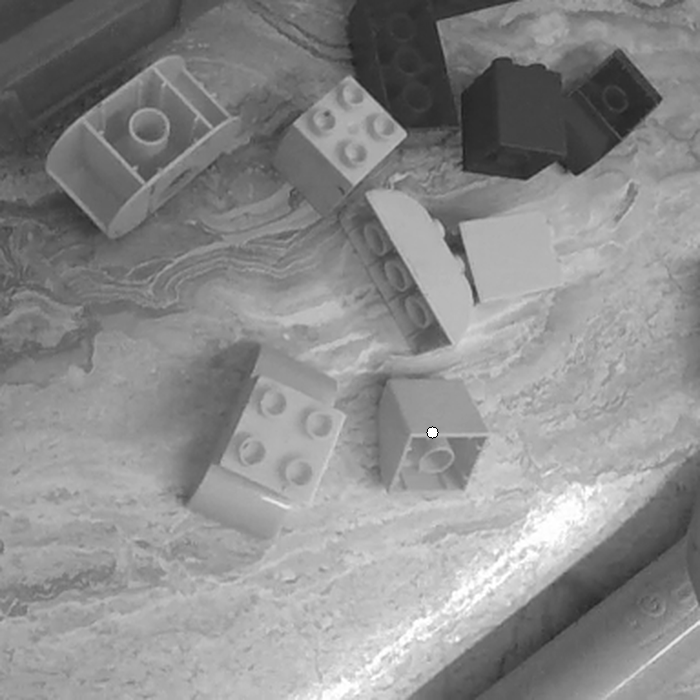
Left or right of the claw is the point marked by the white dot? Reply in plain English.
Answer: I'd say right.
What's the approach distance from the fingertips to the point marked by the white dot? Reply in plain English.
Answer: 13.1 centimetres or so.
